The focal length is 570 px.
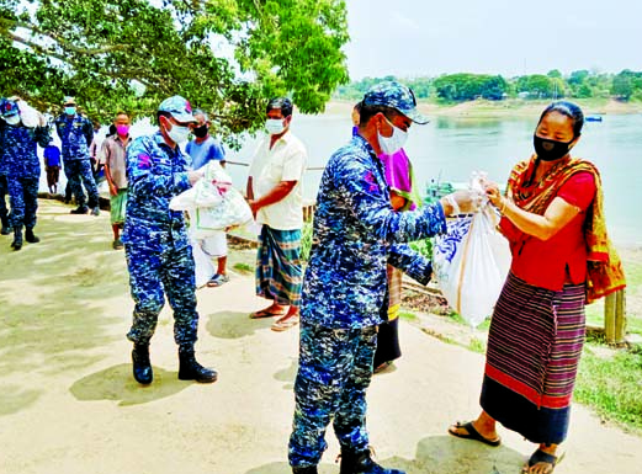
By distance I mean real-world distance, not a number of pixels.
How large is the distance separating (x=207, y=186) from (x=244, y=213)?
0.26 metres

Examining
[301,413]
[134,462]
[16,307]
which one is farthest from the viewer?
[16,307]

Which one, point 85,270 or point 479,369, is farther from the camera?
point 85,270

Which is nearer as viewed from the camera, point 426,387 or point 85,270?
point 426,387

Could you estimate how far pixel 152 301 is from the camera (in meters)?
3.39

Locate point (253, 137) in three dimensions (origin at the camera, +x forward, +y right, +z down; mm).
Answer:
(8698, -1035, -1523)

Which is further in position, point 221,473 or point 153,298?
point 153,298

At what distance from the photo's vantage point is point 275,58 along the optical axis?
261 inches

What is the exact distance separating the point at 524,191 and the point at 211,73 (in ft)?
19.6

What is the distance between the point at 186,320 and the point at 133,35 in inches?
224

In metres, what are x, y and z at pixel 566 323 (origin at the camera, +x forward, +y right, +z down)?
(2.63, 1.12, 0.39)

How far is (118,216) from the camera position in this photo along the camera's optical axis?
6.61 meters

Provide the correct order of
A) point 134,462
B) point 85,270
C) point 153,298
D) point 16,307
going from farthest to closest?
point 85,270 > point 16,307 > point 153,298 > point 134,462

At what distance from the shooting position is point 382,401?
348 centimetres

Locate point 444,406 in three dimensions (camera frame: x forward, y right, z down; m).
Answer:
(3.46, 0.74, 1.02)

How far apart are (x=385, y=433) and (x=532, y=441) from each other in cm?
78

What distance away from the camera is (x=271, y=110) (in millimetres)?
4123

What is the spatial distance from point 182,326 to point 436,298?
3.41 meters

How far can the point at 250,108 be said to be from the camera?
25.7ft

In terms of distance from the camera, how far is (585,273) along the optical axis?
2644 mm

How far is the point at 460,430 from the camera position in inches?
122

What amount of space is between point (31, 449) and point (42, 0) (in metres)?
7.37

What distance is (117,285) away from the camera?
570 cm
